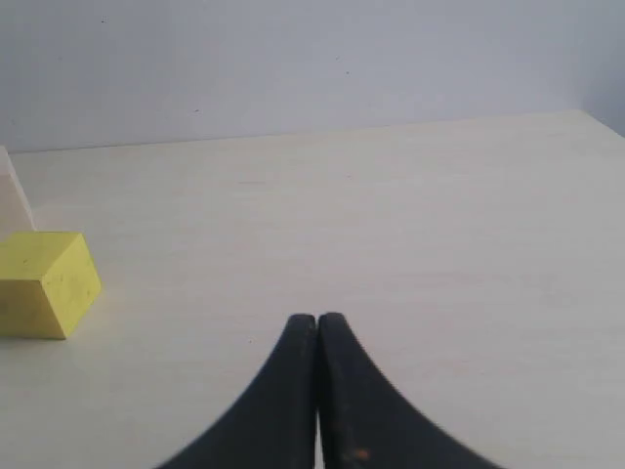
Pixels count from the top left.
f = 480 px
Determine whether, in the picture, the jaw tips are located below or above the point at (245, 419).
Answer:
above
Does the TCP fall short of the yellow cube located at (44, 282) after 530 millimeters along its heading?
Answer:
no
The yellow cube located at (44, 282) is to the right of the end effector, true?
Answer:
no
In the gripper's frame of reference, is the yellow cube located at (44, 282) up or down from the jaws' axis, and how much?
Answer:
94 millimeters down
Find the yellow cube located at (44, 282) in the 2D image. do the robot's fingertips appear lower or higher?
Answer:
lower
